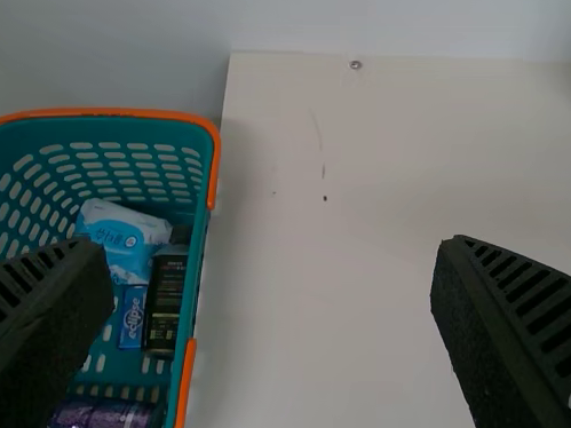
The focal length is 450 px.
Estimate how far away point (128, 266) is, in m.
0.569
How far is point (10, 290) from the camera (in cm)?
9.1
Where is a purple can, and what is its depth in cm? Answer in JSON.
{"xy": [86, 425], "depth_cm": 46.5}
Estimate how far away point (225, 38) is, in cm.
58.4
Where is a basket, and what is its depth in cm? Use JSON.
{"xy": [22, 173], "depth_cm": 52.5}
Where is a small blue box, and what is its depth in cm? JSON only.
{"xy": [134, 301], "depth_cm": 56.0}
